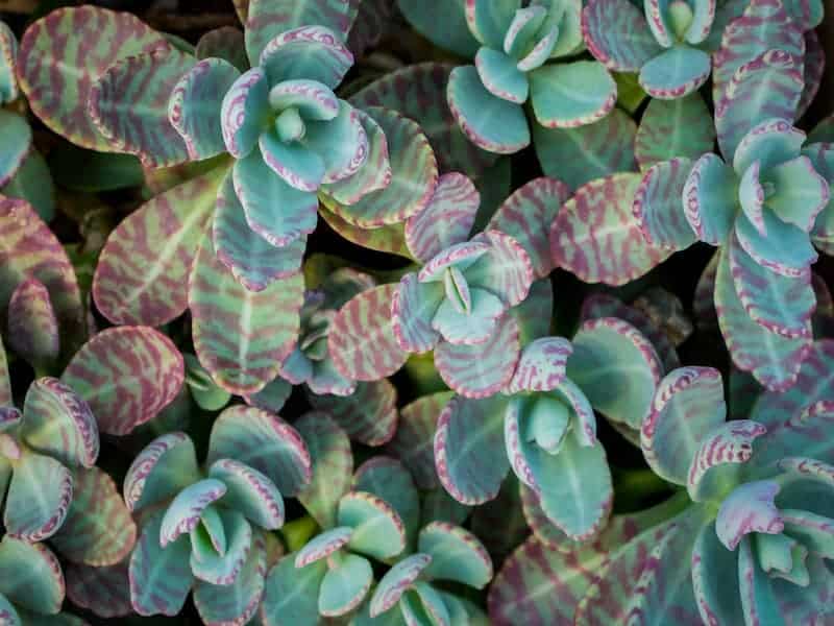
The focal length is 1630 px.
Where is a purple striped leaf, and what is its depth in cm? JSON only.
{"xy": [241, 323], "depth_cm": 58.8}
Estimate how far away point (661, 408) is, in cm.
57.0
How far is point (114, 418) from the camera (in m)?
0.587
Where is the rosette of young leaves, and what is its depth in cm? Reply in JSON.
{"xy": [461, 293], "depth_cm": 57.6}
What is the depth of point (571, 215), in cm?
59.8
